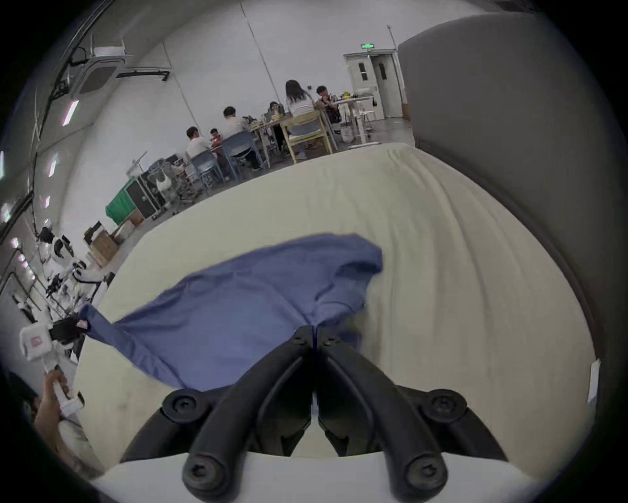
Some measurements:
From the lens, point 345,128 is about 280.9 centimeters away.
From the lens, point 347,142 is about 287.1 centimeters away.
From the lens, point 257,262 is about 37.7 centimeters away.
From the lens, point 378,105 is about 419.7 centimeters away.
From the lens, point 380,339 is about 22.3 centimeters away.
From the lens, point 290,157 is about 313.8 centimeters away.
